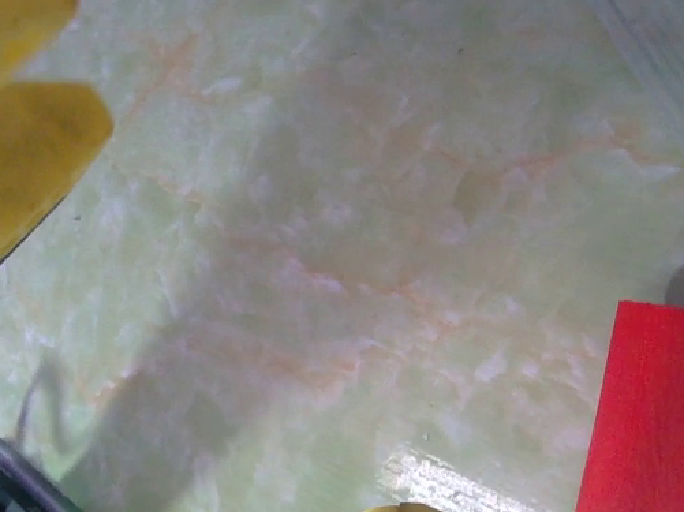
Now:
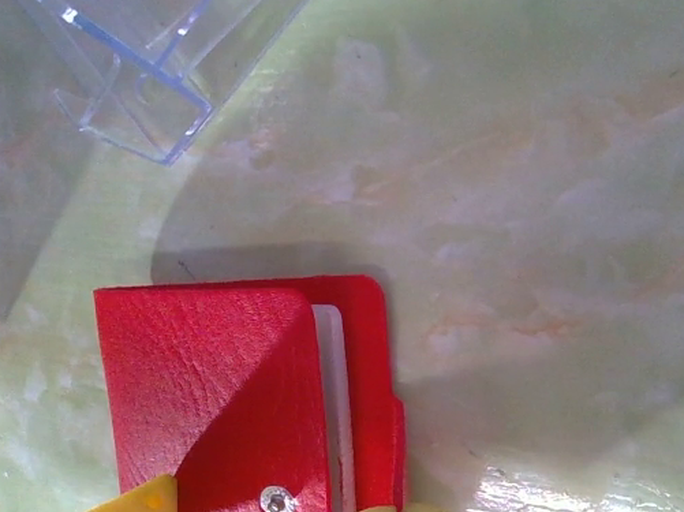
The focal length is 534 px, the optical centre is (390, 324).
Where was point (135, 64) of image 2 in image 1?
out of view
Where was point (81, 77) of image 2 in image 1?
[644, 115]
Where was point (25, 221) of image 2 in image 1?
[531, 225]
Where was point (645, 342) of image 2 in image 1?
out of view
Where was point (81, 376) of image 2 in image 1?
[549, 370]
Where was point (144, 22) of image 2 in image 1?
out of view
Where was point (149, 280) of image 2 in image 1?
[666, 303]
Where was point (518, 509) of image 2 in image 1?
out of view
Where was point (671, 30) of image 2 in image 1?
out of view
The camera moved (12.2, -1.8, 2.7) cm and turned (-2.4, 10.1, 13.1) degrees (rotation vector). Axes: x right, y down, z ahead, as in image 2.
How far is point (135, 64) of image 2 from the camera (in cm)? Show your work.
Same point in image 1: out of view, so can't triangulate
Estimated depth ≈ 14.4 cm
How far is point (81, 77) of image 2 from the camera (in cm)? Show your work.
Same point in image 1: (644, 115)
Lens distortion: small
With the camera's turn undone = (644, 115) rotated by (2.4, -10.1, -13.1) degrees = (488, 62)
Parallax in x = 488 - 81 = 407 px
Pixels from centre = 488 - 390 = 98 px
Depth = (focal length · move right - pixels from centre · move ahead) / parallax = (534 · 12.2 - 98 · 2.7) / 407 = (6514.8 - 264.6) / 407 = 6250.2 / 407 = 15.4 cm
